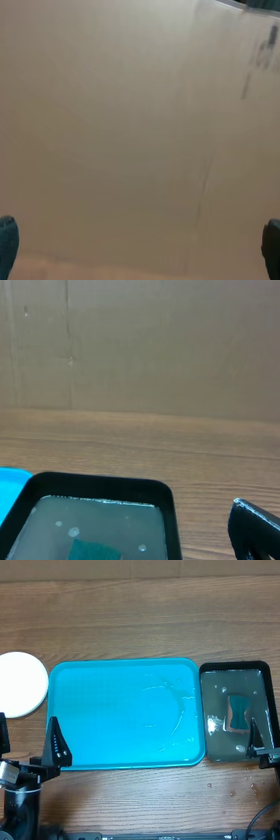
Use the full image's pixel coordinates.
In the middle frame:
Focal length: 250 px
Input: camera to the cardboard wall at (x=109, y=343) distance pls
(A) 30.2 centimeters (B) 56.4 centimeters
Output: (B)
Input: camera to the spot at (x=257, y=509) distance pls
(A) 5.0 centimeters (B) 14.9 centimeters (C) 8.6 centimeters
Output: (C)
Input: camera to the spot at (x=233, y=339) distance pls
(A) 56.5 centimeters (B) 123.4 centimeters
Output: (A)
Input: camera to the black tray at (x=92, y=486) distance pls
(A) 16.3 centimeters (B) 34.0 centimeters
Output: (B)
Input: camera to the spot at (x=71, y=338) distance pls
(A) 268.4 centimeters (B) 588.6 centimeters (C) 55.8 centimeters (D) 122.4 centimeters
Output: (C)
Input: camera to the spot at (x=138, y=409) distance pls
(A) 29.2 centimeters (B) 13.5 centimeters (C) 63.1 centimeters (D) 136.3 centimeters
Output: (C)
